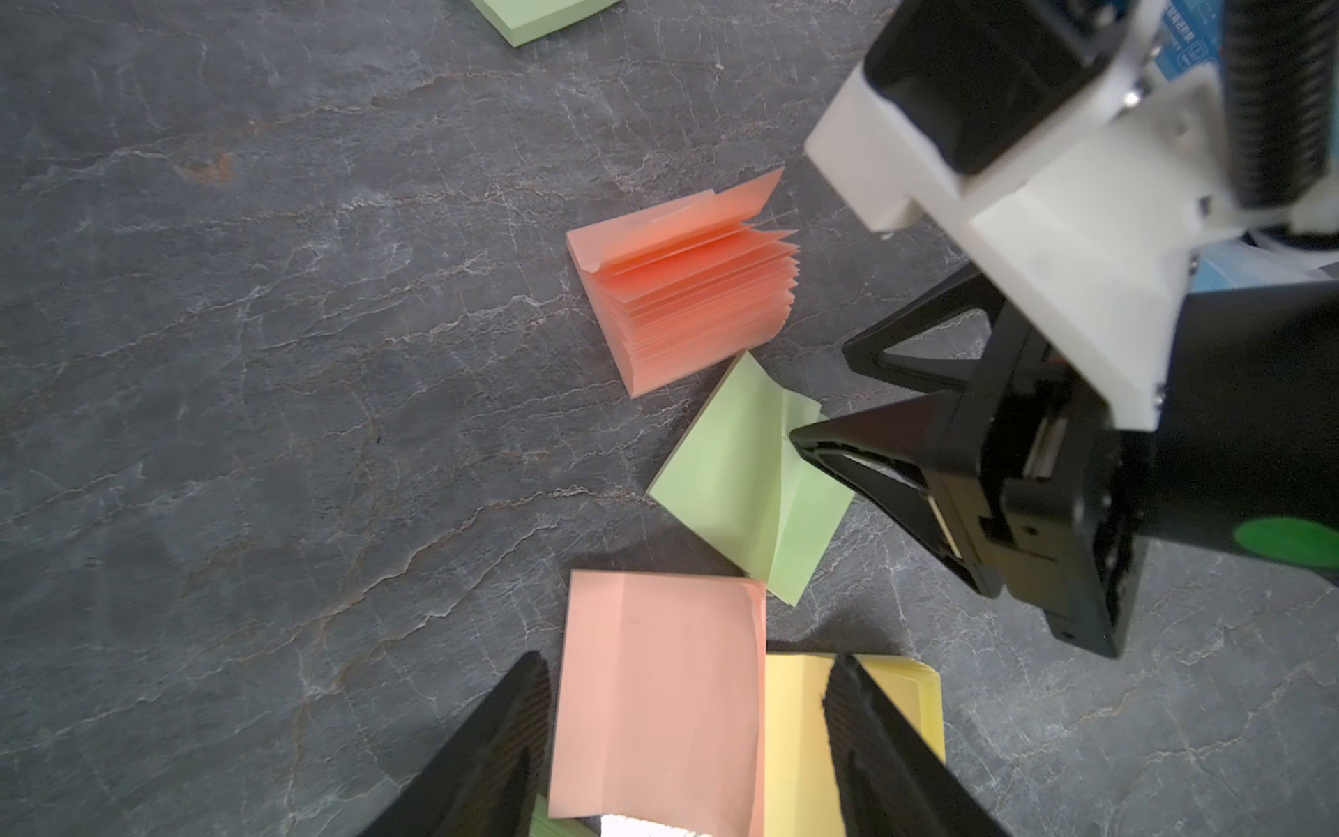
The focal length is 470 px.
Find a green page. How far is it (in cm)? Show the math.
Pixel: (760, 503)
Edges: (692, 423), (836, 528)
Size in pixels = sqrt((836 - 692)^2 + (528 - 423)^2) = 178 px
Real size ≈ 8.1 cm
Distance from the camera = focal length * real size / size in pixels = 470 * 8.1 / 178 = 21.4 cm
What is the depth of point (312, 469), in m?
0.176
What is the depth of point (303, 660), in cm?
16.3
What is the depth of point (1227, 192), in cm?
8.3
